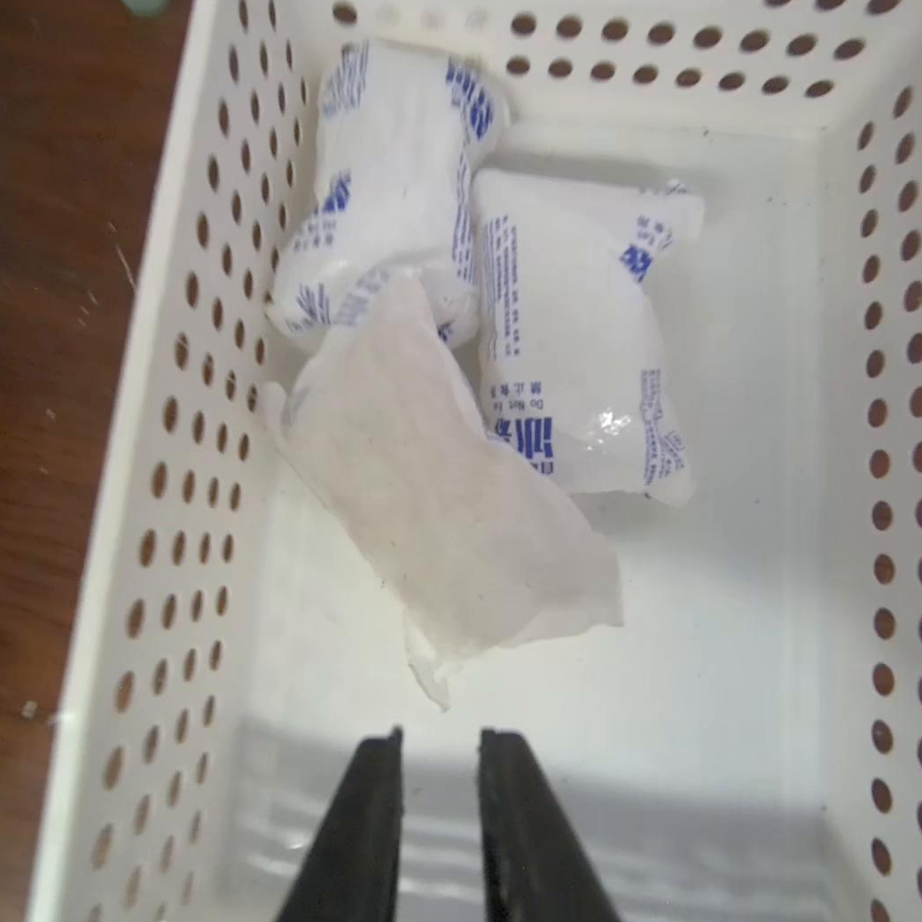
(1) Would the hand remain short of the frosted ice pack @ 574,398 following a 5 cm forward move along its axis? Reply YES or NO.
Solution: YES
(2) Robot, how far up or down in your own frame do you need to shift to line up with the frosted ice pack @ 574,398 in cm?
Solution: In the gripper frame, the vertical correction needed to align with the frosted ice pack @ 574,398 is 1.6 cm up.
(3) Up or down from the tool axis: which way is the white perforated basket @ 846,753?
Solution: In the end effector's frame, pointing straight at the white perforated basket @ 846,753 requires the gripper to move down.
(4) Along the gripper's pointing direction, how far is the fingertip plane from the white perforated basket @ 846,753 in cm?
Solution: The forward distance from the fingertips along the gripper's pointing direction to the white perforated basket is 6.2 cm.
